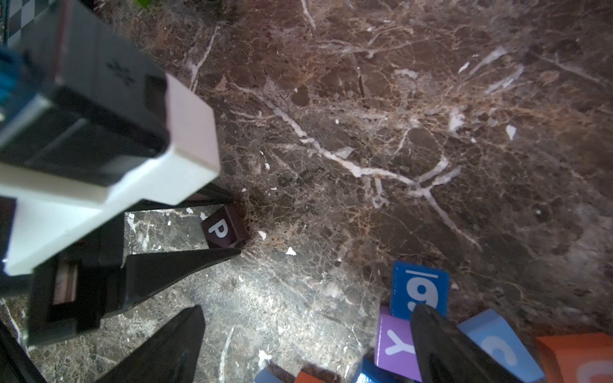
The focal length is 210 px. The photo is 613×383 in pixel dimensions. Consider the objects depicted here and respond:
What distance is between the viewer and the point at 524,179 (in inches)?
5.22

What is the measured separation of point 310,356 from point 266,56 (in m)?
0.239

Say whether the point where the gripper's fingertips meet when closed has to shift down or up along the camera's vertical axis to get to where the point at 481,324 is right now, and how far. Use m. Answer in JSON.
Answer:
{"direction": "down", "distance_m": 0.017}

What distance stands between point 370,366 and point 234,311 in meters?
0.111

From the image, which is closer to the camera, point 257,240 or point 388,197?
point 388,197

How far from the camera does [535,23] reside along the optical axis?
139 millimetres

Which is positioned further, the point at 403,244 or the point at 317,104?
the point at 317,104

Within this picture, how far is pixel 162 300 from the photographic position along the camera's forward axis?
0.675ft

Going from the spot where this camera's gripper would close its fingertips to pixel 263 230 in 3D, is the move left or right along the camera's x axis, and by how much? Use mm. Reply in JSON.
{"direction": "left", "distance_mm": 34}

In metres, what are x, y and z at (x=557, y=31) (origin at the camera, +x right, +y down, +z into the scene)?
(0.160, -0.097, 0.135)

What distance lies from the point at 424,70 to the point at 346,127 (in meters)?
0.066

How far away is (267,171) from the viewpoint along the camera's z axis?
0.187 m

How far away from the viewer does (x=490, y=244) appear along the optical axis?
13.4cm

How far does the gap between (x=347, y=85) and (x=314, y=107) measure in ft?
0.101

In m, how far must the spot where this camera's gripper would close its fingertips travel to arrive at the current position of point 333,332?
0.077

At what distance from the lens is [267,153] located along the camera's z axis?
0.189 m

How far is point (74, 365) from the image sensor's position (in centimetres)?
23.3

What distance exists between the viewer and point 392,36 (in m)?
0.166

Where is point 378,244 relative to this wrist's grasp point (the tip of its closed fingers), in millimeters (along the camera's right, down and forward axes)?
(53, -18, 59)

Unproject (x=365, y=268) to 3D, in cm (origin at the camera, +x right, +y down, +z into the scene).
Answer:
(4.5, 4.8, 15.5)

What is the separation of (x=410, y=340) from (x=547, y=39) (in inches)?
7.74

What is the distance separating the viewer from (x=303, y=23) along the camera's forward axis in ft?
0.628

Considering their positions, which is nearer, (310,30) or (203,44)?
(310,30)

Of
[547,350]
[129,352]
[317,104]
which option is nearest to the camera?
[547,350]

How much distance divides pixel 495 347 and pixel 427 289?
0.041 meters

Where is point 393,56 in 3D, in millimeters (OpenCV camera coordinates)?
(69, -100, 164)

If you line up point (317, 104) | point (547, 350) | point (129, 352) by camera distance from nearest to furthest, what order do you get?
1. point (547, 350)
2. point (317, 104)
3. point (129, 352)
